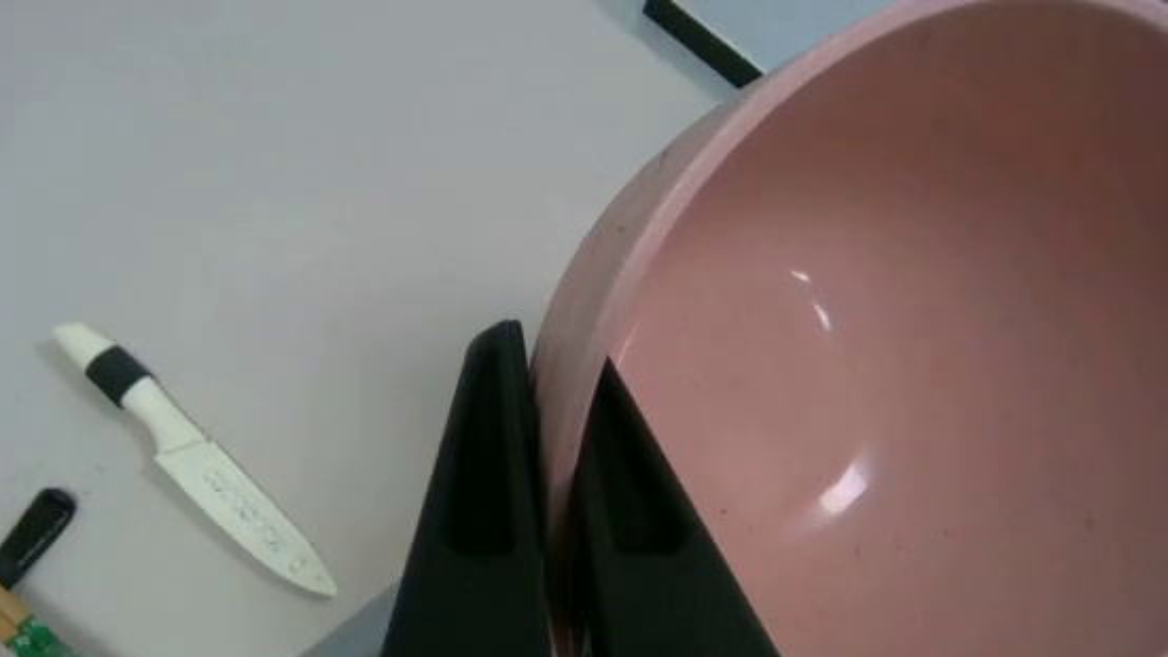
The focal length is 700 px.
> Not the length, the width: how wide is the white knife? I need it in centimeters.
About 2.5 centimeters
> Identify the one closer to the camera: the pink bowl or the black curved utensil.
The pink bowl
